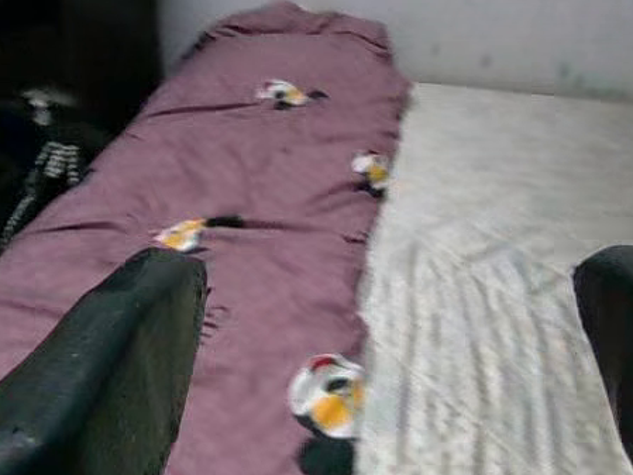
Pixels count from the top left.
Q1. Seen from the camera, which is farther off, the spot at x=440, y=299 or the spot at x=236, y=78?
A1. That would be the spot at x=236, y=78.

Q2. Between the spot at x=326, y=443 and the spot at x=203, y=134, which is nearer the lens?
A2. The spot at x=326, y=443 is closer to the camera.

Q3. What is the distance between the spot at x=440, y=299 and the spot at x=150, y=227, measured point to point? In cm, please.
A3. 37 centimetres or so.

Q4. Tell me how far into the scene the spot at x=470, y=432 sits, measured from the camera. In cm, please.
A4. Somewhere near 51 centimetres.

